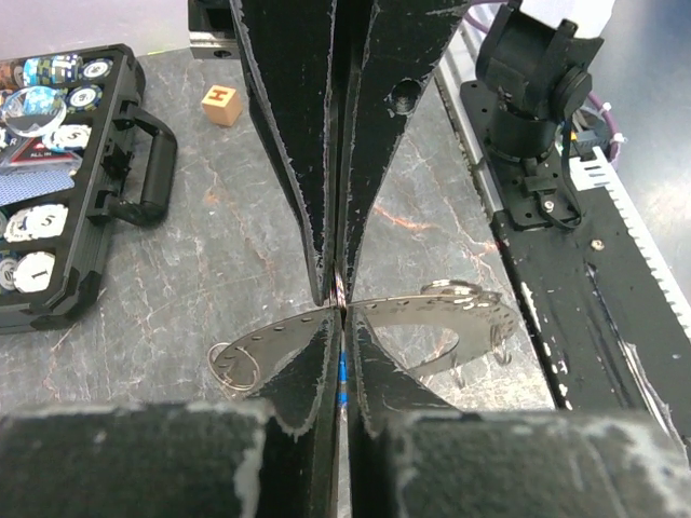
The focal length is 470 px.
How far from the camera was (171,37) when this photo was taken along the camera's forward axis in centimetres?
63.7

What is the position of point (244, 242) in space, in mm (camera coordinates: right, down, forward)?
(-98, -16, 453)

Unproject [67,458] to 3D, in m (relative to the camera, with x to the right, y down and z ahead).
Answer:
(-0.019, 0.013, 0.031)

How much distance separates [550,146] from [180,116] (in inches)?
16.12

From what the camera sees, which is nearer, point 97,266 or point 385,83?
point 385,83

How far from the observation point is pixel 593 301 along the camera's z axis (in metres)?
0.393

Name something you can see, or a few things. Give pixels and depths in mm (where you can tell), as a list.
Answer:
- keyring (446, 313)
- wooden cube (221, 106): 511 mm

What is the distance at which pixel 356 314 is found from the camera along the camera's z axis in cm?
13.8

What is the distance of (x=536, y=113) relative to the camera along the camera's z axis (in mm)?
378

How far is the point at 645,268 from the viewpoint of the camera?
0.402m

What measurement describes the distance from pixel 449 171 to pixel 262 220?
0.196 metres

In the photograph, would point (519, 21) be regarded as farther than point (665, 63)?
No

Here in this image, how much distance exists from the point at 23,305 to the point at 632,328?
493mm

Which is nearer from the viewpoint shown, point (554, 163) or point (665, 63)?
point (554, 163)

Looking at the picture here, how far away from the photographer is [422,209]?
1.496ft

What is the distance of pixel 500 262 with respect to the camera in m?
0.420

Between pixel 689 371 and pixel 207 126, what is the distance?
1.707ft

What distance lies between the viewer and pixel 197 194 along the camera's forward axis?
488 millimetres
